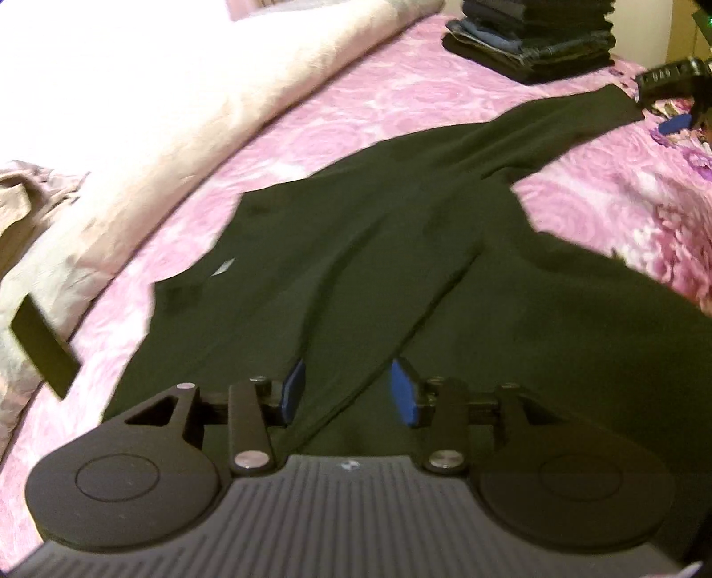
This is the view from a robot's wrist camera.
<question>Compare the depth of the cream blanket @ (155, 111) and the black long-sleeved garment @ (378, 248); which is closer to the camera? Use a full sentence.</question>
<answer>When the cream blanket @ (155, 111) and the black long-sleeved garment @ (378, 248) are compared by distance to the camera, the closer is the black long-sleeved garment.</answer>
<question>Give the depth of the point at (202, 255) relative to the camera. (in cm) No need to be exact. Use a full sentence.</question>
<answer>The z-distance from the camera to the point at (202, 255) is 38 cm.</answer>
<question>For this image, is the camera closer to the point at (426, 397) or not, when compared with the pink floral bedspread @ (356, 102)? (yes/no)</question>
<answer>Yes</answer>
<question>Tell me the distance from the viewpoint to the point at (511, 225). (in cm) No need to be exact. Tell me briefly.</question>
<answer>The depth of the point at (511, 225) is 29 cm.</answer>
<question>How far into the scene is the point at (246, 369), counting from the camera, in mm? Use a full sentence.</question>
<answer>Seen from the camera, the point at (246, 369) lies at a depth of 266 mm.</answer>
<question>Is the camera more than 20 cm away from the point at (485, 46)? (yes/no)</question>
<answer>Yes</answer>
